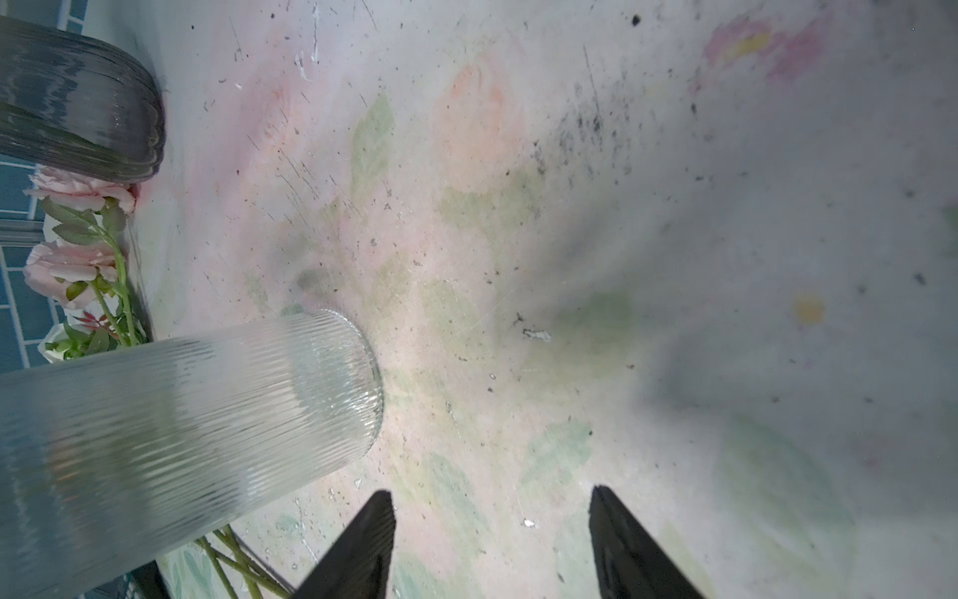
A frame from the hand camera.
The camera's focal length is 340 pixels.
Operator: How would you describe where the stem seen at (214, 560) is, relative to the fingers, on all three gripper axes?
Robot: left: 23.3 cm, down: 22.3 cm, forward: 10.6 cm
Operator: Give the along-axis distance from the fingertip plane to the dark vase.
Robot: 23.9 cm
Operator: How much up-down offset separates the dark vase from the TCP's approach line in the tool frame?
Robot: up: 10.1 cm
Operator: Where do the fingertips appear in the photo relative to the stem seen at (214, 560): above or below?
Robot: above
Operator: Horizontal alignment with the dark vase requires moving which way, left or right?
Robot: left
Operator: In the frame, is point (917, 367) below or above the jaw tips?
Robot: above
